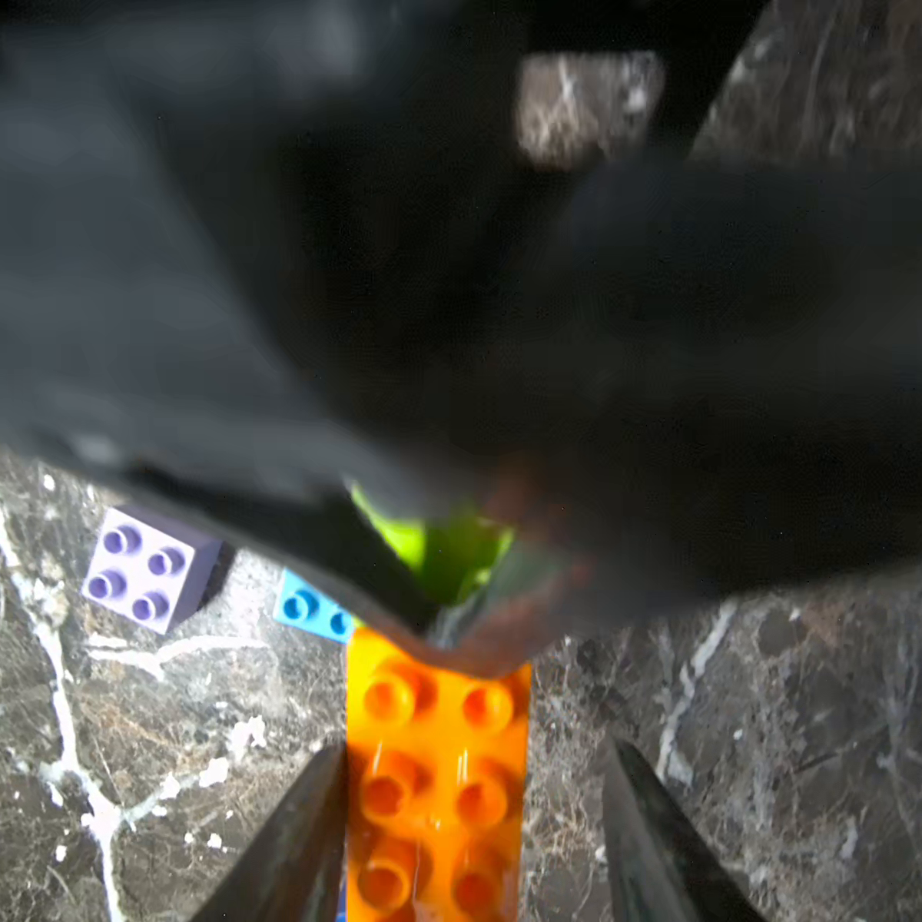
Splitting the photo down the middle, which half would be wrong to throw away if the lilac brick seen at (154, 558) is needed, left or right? Left
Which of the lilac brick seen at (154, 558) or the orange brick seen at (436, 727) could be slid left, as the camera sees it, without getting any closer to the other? The lilac brick
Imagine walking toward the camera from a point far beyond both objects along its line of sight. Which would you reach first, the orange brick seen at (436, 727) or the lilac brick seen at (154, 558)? The lilac brick
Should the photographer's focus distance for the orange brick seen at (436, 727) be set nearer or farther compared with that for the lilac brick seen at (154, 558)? Nearer
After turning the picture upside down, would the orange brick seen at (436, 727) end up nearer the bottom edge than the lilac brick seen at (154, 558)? No
